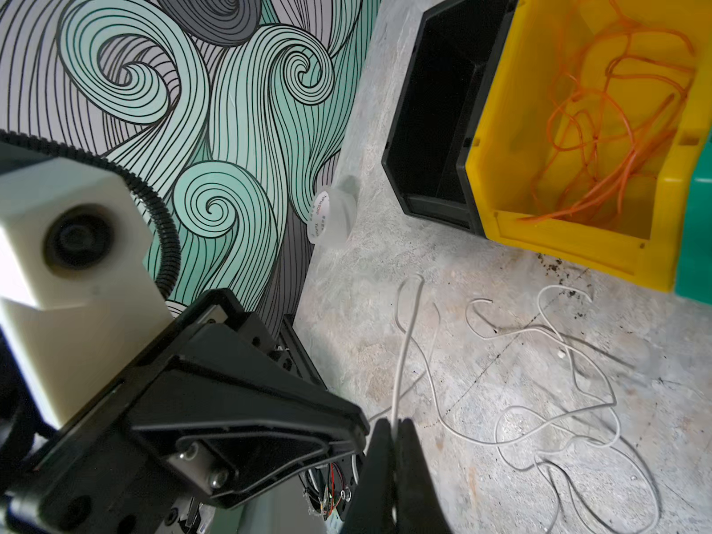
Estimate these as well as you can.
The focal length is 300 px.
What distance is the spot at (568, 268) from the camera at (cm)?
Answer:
The depth is 20.5cm.
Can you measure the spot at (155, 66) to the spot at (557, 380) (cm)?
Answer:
Best guess: 66.3cm.
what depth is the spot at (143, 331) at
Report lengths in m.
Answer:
Estimated at 0.142m.
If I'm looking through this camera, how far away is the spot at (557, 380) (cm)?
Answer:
That's 20.2cm.
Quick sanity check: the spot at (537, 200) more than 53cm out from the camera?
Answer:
no
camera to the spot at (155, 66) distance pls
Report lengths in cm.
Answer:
About 51.0cm.
